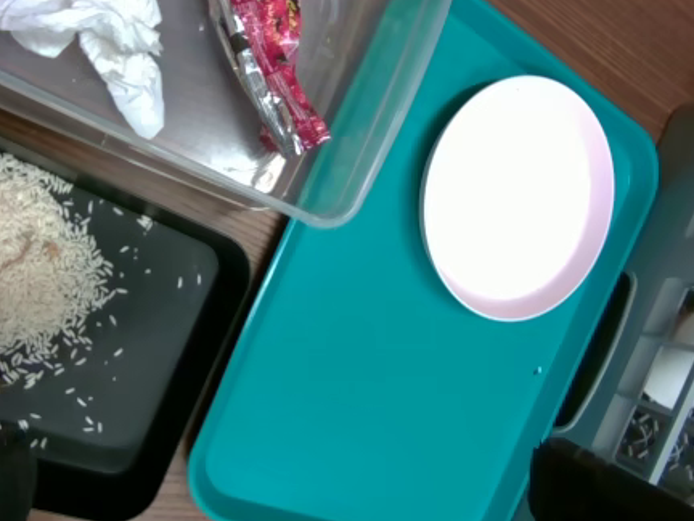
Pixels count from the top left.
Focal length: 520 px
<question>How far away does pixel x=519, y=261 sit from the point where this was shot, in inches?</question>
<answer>Roughly 17.6 in from the viewpoint.</answer>
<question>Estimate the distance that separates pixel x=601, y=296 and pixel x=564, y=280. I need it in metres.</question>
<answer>About 0.051 m, straight-line.</answer>
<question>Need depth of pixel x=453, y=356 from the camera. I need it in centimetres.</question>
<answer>About 43.5 cm from the camera.</answer>
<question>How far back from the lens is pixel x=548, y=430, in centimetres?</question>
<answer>47.3 cm from the camera.</answer>
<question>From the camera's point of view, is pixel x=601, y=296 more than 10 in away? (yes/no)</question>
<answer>yes</answer>
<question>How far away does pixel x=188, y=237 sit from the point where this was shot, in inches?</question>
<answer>About 12.8 in from the camera.</answer>
